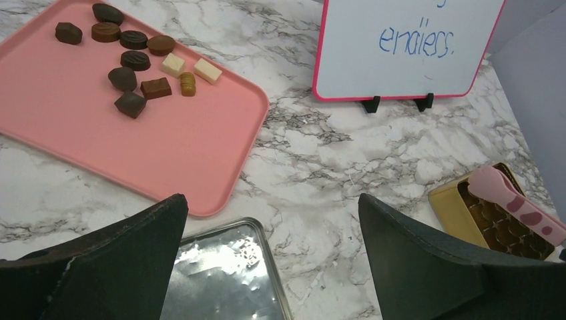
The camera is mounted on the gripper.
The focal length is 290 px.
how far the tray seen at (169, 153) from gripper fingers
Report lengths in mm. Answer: Roughly 257 millimeters.
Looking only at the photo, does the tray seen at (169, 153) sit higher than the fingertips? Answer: Yes.
